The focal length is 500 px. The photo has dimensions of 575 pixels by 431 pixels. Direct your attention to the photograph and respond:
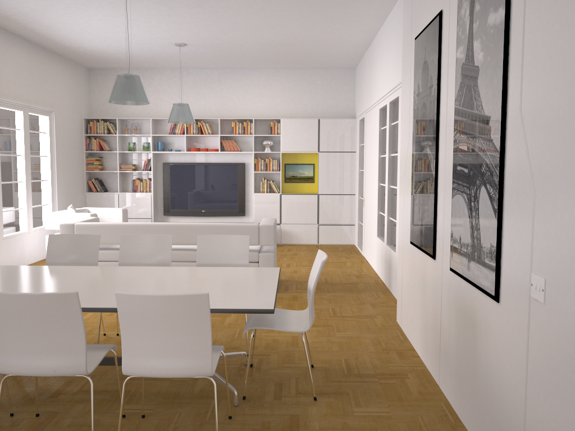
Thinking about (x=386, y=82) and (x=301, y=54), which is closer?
(x=386, y=82)

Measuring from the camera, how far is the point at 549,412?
2004 millimetres

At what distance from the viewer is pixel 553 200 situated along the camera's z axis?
1977 millimetres

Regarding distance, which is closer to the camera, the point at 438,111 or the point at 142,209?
the point at 438,111

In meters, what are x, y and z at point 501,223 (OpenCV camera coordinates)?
(1.06, 0.09, 2.46)

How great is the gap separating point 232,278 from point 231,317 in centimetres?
155

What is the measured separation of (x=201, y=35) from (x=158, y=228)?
3159 millimetres

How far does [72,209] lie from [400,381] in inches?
230

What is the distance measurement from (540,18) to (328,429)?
243 centimetres

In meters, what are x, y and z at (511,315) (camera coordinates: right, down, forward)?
(1.06, 0.52, 2.36)

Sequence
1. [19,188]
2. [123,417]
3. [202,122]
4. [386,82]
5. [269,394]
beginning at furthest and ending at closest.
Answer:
[202,122] → [19,188] → [386,82] → [269,394] → [123,417]

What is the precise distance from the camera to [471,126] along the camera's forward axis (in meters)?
2.85

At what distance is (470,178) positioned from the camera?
2863 mm

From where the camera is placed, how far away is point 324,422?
120 inches

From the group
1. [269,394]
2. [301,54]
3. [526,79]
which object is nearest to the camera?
[526,79]

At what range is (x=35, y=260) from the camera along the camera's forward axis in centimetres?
799

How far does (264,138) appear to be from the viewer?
10016 mm

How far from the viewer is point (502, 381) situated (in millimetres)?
2461

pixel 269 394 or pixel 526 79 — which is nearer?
pixel 526 79

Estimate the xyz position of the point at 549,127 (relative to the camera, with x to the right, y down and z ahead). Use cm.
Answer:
(106, -31, 202)

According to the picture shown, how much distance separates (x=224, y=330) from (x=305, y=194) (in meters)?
5.37

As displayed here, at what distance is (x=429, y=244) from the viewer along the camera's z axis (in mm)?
3739

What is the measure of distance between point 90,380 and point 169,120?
5815 millimetres
